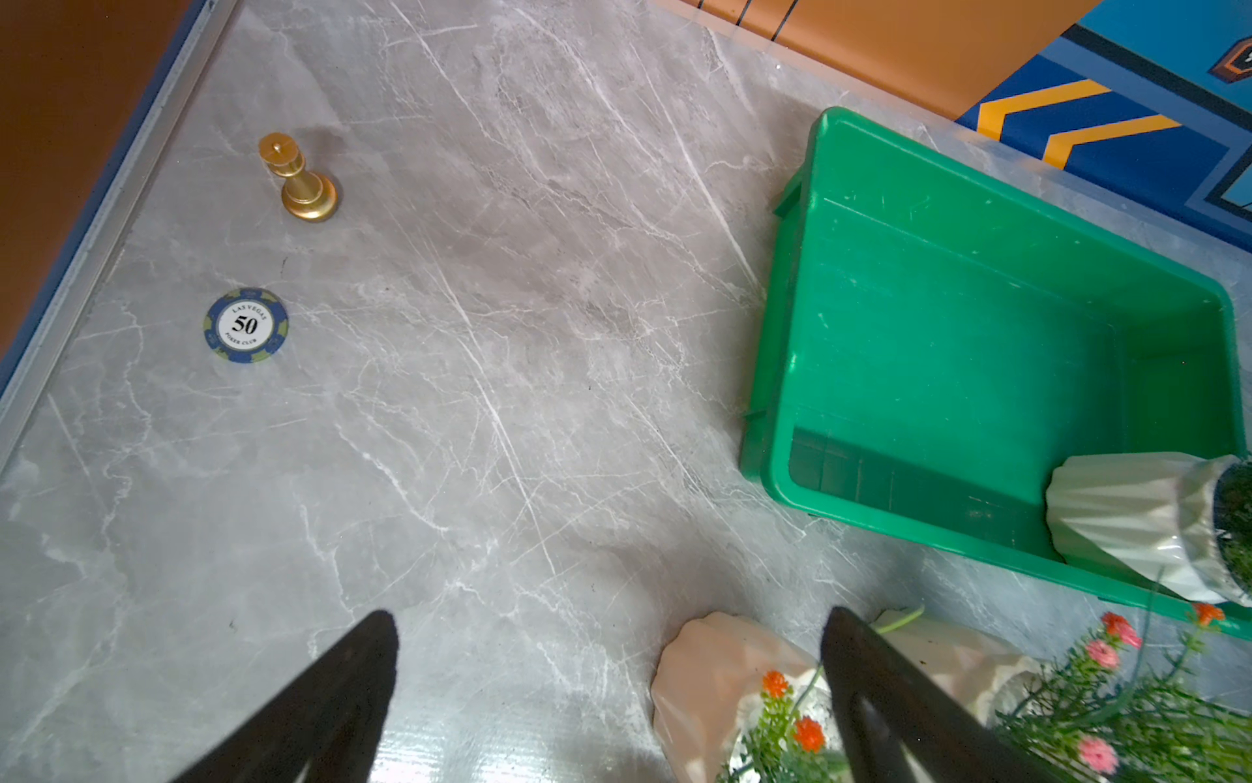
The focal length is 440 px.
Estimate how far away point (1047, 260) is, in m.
0.353
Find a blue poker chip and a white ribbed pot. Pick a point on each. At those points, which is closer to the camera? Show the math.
Blue poker chip: pixel (245, 322), depth ≈ 24.7 cm
White ribbed pot: pixel (1128, 504), depth ≈ 29.9 cm
Compare the depths: 24.7 < 29.9
Closer to the camera: blue poker chip
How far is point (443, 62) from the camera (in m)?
0.304
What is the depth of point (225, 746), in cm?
6.1
